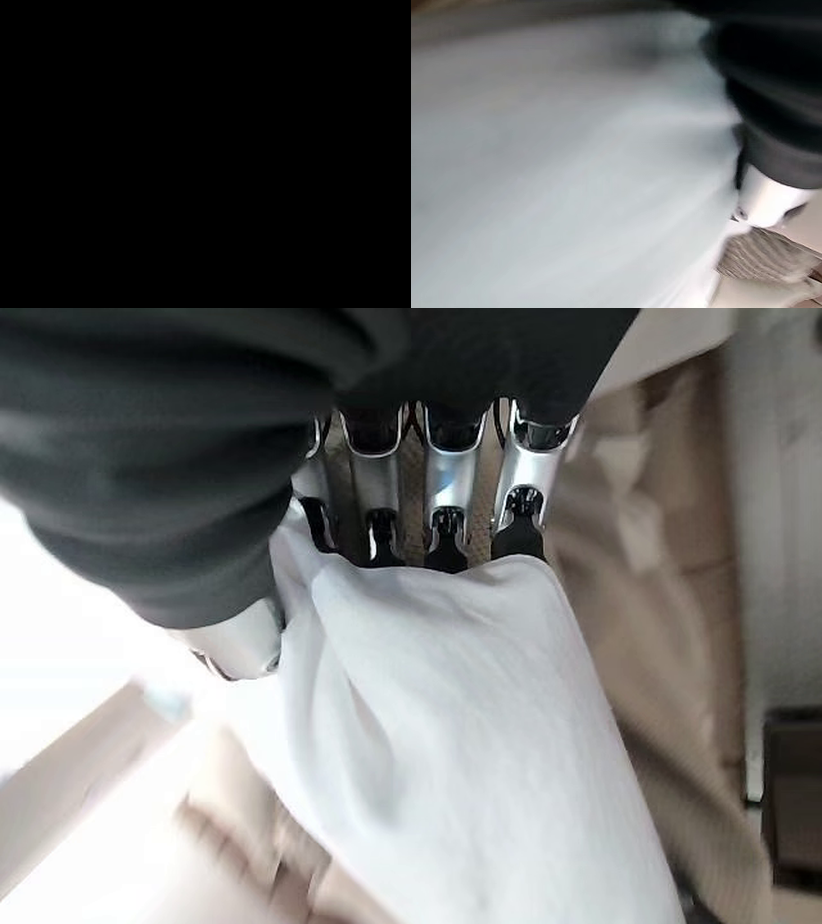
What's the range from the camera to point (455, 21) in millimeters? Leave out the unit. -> 72
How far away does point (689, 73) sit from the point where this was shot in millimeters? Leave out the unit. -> 92
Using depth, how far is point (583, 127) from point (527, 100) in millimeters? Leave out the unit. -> 17
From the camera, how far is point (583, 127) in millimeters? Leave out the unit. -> 85
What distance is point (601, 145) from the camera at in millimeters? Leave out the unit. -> 89
